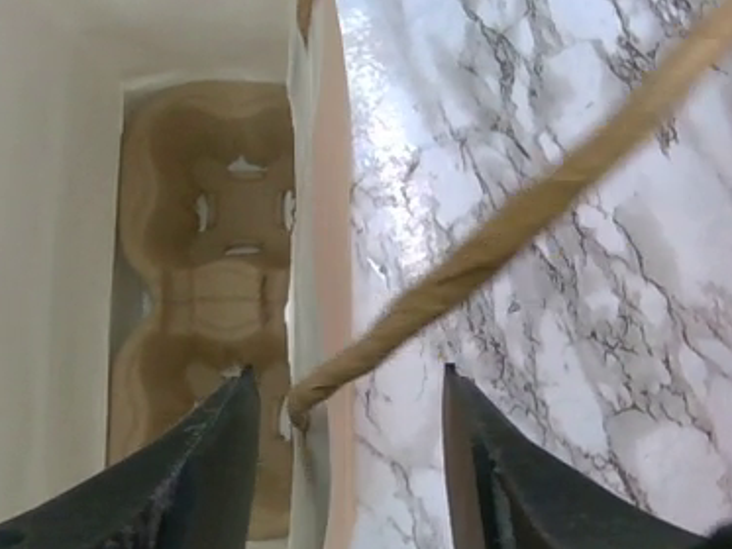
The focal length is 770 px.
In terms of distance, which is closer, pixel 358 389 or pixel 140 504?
pixel 140 504

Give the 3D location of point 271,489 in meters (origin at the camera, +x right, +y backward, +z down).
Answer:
(-0.046, -0.375, 0.105)

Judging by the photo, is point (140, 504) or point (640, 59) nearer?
point (140, 504)

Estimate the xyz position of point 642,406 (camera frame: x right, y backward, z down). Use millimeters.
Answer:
(141, -389, 68)

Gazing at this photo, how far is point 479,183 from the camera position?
0.41 metres

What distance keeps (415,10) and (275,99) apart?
0.10m

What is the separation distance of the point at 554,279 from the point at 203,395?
189mm

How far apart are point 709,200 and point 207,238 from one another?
26.3 cm

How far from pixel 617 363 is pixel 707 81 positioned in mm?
164

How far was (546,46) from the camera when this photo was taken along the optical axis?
16.72 inches

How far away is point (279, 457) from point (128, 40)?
21.2 cm

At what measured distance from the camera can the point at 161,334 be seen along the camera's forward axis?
368 millimetres

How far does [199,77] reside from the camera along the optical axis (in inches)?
15.66

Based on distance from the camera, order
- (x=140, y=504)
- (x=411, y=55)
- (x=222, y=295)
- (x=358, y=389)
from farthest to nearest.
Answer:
(x=411, y=55) → (x=358, y=389) → (x=222, y=295) → (x=140, y=504)

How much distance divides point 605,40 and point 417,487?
26.2 centimetres

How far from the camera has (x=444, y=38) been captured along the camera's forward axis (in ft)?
1.40

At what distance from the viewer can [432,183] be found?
41.3cm

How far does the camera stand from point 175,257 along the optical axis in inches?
14.88

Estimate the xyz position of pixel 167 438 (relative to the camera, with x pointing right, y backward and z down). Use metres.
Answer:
(-0.029, -0.111, 0.024)

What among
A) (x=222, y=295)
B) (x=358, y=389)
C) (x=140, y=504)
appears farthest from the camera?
(x=358, y=389)

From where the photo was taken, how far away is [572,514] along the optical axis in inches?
3.19

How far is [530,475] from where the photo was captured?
9.4 centimetres
